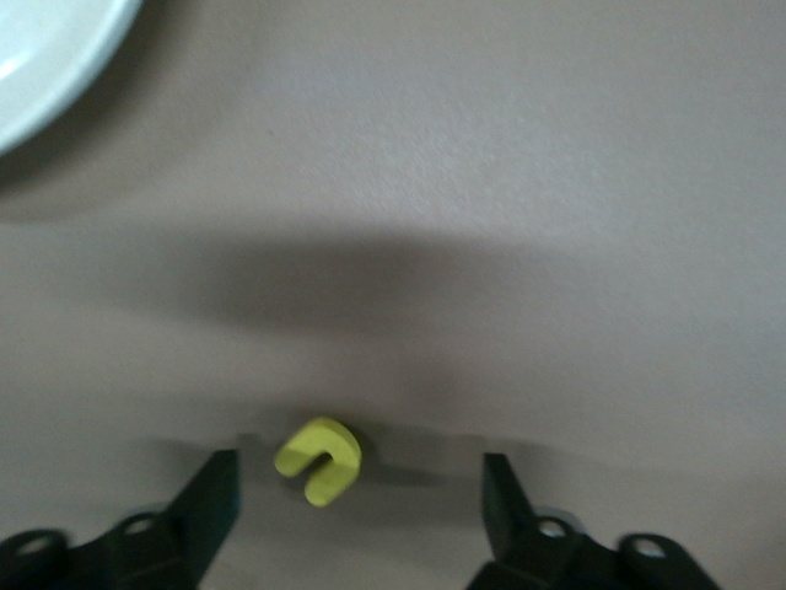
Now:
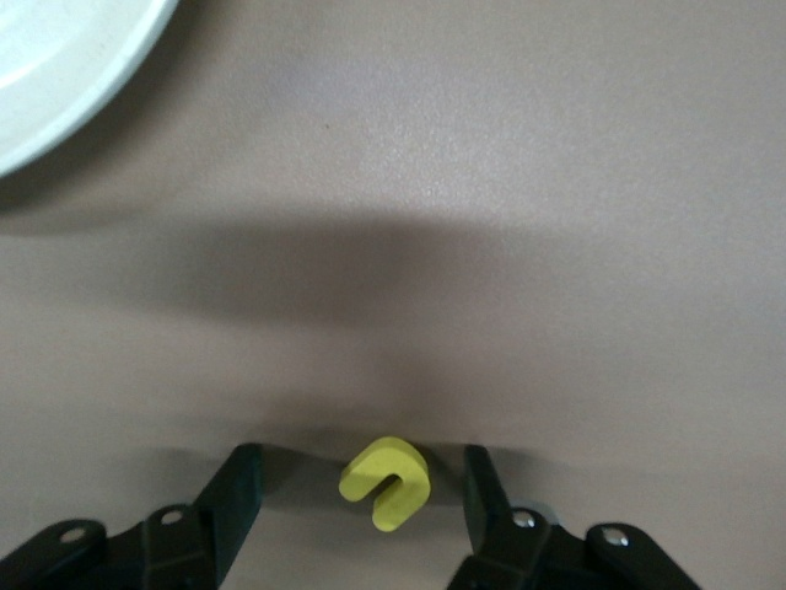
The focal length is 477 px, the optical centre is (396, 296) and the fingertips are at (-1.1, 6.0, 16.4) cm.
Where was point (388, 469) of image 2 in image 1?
[320, 447]
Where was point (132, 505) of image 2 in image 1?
[124, 494]
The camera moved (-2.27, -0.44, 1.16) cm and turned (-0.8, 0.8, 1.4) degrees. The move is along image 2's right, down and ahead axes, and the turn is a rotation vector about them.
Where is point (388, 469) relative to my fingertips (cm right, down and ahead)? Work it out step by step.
Match in image 1: (320, 447)
Lens distortion: small
Corrected for the turn = (320, 447) rotated by (0.8, -0.8, -1.4) degrees = (317, 442)
Disparity in x = 317 - 388 = -71 px
Pixels from centre = 317 - 396 = -79 px
Depth = (focal length * move right - pixels from centre * move ahead) / disparity = (477 * (-2.27) - (-79) * 1.16) / (-71) = (-1082.79 - (-91.64)) / (-71) = -991.15 / (-71) = 14.0 cm
Right of the camera = (x - centre x) * depth / focal length = (388 - 396) * 14.0 / 477 = -0.2 cm
Down from the camera = (y - centre y) * depth / focal length = (469 - 296) * 14.0 / 477 = 5.1 cm
Offset = (right, down, depth) - fingertips = (-0.2, 5.1, 14.0) - (-1.1, 6.0, 16.4) = (0.9, -0.9, -2.4) cm
Between the fingers? maybe
